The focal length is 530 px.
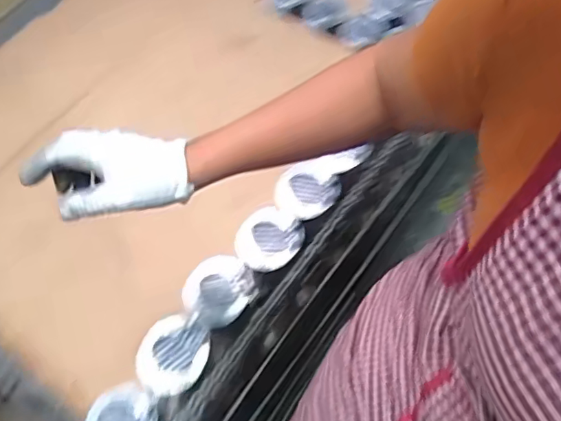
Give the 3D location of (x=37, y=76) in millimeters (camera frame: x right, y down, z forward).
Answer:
(-607, -336, 1313)

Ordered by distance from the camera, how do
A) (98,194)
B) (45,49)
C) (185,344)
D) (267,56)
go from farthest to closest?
(45,49) > (267,56) > (185,344) > (98,194)

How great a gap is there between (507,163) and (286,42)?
861 millimetres

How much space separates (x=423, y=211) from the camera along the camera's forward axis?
1.23 meters

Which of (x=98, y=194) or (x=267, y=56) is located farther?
(x=267, y=56)

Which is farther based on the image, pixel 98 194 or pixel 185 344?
pixel 185 344

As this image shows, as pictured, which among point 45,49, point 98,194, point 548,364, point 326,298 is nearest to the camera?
point 548,364

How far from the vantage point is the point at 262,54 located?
40.88 inches

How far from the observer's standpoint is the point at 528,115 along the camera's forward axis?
0.25m

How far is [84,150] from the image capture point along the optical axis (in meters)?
0.47

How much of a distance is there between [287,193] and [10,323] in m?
0.51

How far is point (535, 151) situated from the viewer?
255 mm

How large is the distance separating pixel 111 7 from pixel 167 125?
526 mm

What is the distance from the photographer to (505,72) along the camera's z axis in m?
0.25

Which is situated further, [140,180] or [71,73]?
[71,73]

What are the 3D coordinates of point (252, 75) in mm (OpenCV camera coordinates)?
(-54, -262, 1018)

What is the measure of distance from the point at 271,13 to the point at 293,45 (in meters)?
0.15

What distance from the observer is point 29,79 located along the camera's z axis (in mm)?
1307

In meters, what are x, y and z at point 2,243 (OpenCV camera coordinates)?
(-0.462, 0.054, 0.874)

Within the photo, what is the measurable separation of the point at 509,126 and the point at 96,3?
4.181ft

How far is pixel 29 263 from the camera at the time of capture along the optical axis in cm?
89.0

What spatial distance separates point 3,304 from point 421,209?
0.87m

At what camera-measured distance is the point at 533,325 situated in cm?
24.7
